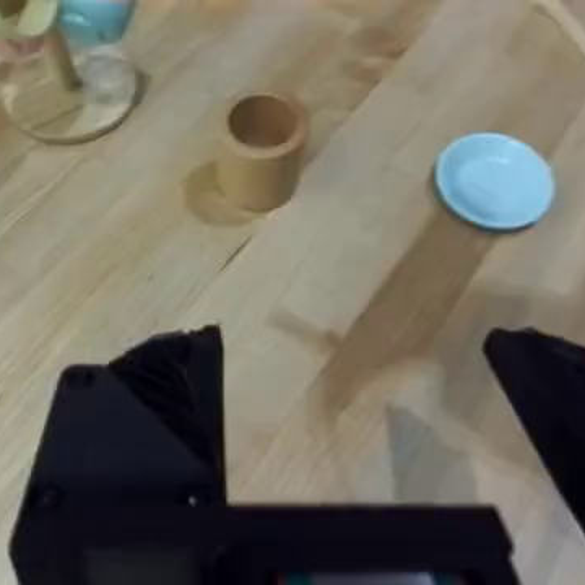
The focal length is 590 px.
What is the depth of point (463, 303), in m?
0.379
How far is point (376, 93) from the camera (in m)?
0.455
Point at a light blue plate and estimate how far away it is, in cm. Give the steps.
Location: (494, 179)
Endpoints: (436, 182), (553, 182)
Apparent size = 553 - 436 = 117 px
Actual size: about 8.0 cm
Depth = focal length * actual size / apparent size = 590 * 8.0 / 117 = 40.3 cm
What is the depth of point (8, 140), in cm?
43.9
